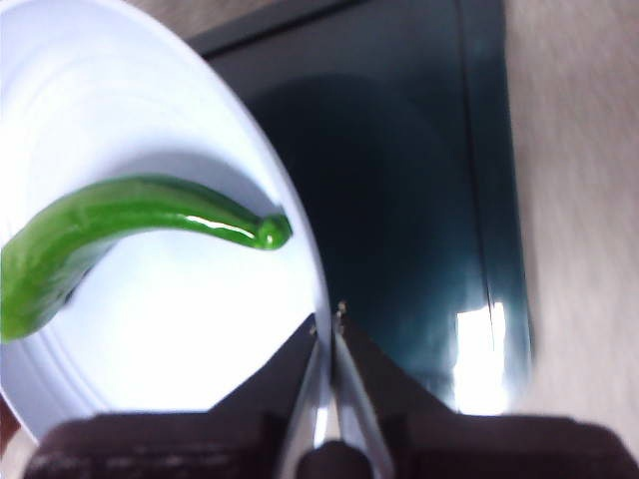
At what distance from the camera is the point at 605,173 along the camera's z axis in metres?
0.144

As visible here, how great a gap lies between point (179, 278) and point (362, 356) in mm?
103

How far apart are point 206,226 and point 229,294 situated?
3.3 centimetres

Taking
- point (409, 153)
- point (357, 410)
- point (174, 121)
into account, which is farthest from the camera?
point (409, 153)

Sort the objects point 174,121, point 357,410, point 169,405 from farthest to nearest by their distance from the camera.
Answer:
point 169,405, point 174,121, point 357,410

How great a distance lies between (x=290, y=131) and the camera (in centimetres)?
19.8

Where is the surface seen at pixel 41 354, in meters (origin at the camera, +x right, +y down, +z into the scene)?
(-0.136, 0.056, 0.215)

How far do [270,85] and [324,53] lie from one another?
0.098ft

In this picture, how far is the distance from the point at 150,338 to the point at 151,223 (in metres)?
0.064

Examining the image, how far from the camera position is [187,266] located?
0.174 metres

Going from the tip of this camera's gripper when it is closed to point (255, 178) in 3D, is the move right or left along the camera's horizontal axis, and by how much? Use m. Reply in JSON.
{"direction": "left", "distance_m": 0.023}

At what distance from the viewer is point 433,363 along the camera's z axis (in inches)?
7.09

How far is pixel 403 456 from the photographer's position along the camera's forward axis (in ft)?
0.198

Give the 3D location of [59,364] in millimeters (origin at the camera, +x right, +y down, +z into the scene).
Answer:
(-128, 61, 216)

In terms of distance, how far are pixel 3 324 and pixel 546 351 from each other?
21.6 cm

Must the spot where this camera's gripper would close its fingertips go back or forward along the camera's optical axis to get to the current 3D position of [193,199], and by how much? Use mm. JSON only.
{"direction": "forward", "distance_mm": 24}

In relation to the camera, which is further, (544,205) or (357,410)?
(544,205)

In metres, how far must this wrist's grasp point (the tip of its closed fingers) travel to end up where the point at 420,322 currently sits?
0.068

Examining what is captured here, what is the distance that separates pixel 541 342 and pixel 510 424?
11.8cm

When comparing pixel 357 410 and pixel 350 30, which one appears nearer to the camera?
pixel 357 410

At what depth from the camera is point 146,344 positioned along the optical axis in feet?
0.638

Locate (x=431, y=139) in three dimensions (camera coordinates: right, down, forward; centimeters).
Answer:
(3.9, -3.7, 16.8)

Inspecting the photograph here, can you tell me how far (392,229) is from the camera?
0.181m

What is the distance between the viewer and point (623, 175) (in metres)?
0.142

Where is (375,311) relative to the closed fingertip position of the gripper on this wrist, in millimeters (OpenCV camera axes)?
(19, 2, 67)

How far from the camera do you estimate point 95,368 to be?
211 millimetres
